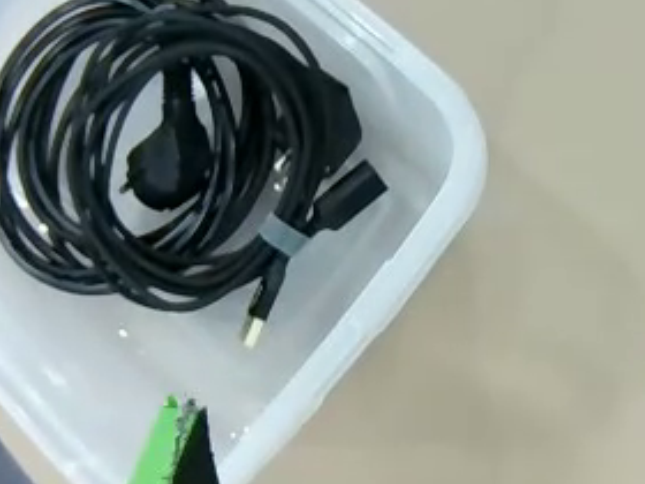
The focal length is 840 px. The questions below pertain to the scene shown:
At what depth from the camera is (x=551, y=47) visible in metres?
0.390

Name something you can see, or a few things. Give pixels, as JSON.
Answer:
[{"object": "cables", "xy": [153, 150]}]

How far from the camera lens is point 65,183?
442 millimetres

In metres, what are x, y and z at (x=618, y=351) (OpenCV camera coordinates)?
(0.134, 0.051, 0.363)

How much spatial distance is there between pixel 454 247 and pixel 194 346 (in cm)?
14.0

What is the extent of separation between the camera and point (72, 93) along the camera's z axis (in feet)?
1.471

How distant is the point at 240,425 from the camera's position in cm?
40.6

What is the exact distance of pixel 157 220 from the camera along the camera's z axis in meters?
0.435

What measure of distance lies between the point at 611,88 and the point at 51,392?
293 millimetres

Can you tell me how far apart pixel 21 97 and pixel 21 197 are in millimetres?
54

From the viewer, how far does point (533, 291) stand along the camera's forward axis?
37.9 centimetres

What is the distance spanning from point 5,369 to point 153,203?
0.357 feet

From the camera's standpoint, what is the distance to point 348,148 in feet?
1.238

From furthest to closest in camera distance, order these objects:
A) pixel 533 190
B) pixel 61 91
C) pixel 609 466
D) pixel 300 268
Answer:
pixel 61 91 > pixel 300 268 > pixel 533 190 > pixel 609 466

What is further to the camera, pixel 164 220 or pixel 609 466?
pixel 164 220

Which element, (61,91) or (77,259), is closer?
(77,259)

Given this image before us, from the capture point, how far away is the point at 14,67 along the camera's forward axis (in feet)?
1.403

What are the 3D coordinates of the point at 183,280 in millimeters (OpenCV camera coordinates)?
(-64, 18, 380)
